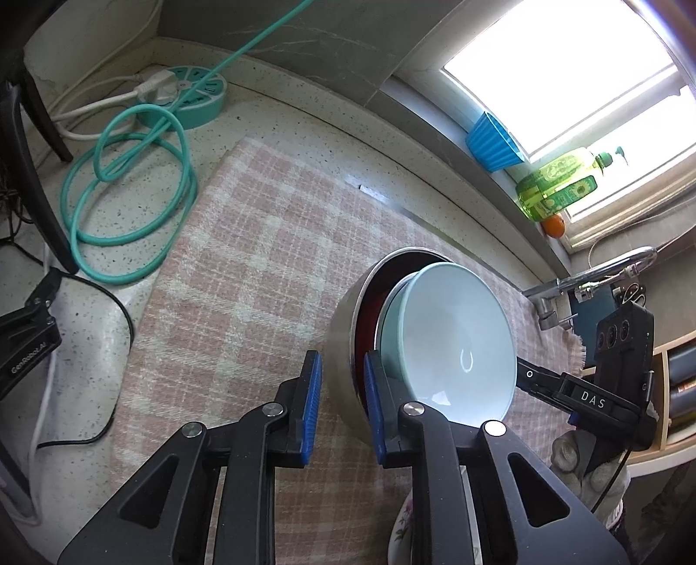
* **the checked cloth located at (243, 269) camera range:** 18.2 centimeters
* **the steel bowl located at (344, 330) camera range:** 12.9 centimeters
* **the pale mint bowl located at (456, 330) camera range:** 16.9 centimeters
